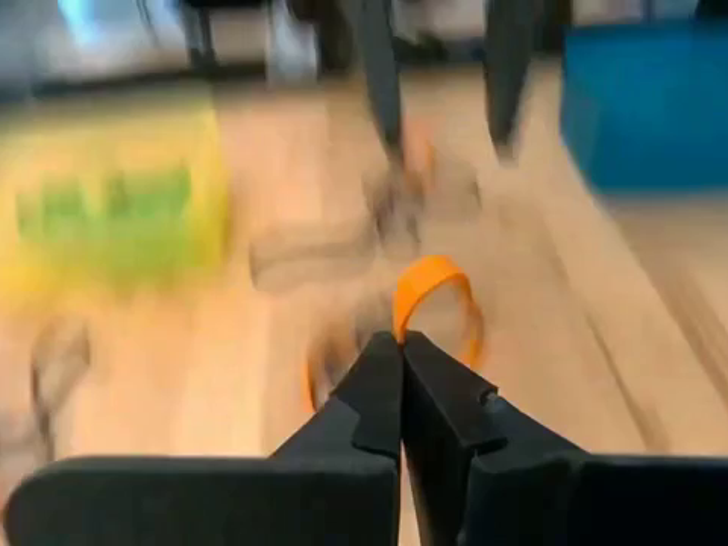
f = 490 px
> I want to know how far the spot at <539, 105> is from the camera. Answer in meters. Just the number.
0.45
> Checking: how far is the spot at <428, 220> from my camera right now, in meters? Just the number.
0.36
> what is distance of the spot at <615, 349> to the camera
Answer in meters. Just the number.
0.27
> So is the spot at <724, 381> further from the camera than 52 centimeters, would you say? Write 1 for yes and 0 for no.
0
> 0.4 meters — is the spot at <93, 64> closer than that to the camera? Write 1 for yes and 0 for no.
0
